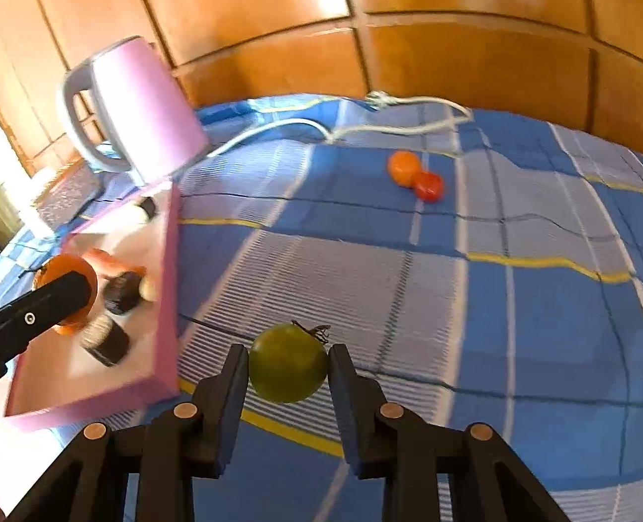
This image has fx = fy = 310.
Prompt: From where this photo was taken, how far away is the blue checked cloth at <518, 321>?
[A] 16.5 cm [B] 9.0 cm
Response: A

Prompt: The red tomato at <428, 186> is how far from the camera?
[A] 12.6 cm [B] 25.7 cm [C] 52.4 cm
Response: B

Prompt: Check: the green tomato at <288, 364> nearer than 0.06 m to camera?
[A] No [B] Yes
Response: A

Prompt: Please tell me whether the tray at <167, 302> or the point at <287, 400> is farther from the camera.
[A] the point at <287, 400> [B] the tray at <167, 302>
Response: B

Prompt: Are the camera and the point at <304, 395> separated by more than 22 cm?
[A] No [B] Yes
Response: A

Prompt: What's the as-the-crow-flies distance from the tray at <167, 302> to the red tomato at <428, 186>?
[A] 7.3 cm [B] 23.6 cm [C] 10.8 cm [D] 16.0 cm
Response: B

